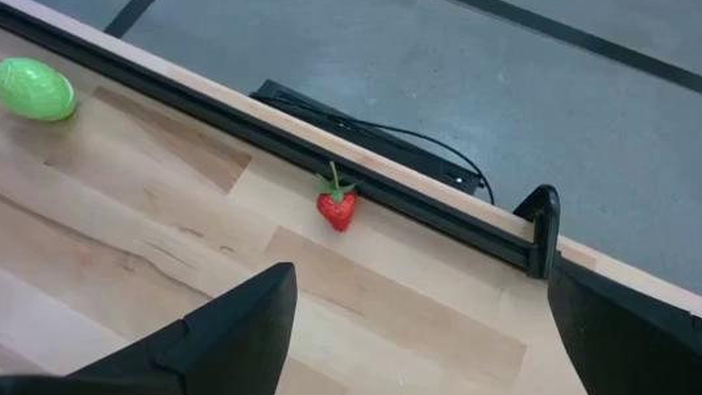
**Question:** If you stuck a marker halfway between the green textured fruit at (32, 88) and the small red strawberry at (336, 200), which side of the marker would the green textured fruit at (32, 88) be on, left or right?
**Answer:** Left

**Question:** Is the green textured fruit at (32, 88) in the direction the gripper goes when it moves right in the camera image?
**Answer:** No

**Question:** Suppose the gripper grabbed at its current spot and missed the small red strawberry at (336, 200); from the camera's view, was the miss to the right or left of the small red strawberry at (336, 200)?
**Answer:** Right

